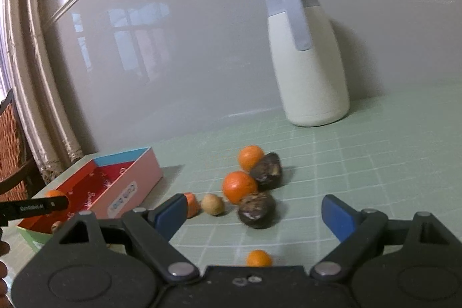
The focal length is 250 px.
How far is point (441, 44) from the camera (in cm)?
42.2
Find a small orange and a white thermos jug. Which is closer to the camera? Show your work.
Small orange: at (238, 183), depth ≈ 27.0 cm
White thermos jug: at (306, 57), depth ≈ 39.0 cm
Compare the depths: 27.0 < 39.0
Closer to the camera: small orange
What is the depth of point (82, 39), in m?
0.616
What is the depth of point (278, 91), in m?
0.559
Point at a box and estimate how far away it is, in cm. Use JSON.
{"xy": [104, 194], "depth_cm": 27.2}
